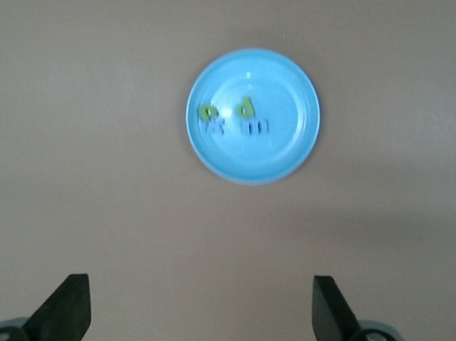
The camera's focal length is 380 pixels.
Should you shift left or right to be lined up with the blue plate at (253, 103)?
right
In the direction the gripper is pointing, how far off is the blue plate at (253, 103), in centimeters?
42.8
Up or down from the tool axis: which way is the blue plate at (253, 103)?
up
